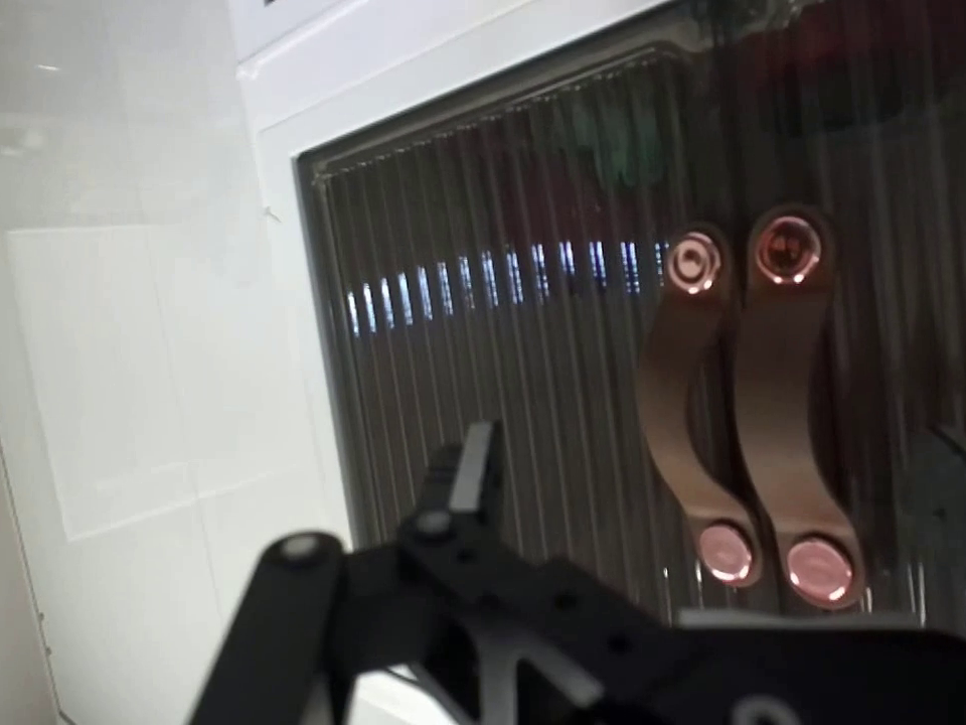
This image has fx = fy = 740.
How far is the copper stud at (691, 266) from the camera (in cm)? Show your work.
Real size: about 1.4 cm
Endpoints: (674, 284), (715, 243)
Size in pixels = sqrt((715 - 674)^2 + (284 - 243)^2) = 58 px
Distance = focal length * real size / size in pixels = 740 * 1.4 / 58 = 17.9 cm
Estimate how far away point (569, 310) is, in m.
0.22
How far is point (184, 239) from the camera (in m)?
0.94
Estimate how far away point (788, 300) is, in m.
0.17
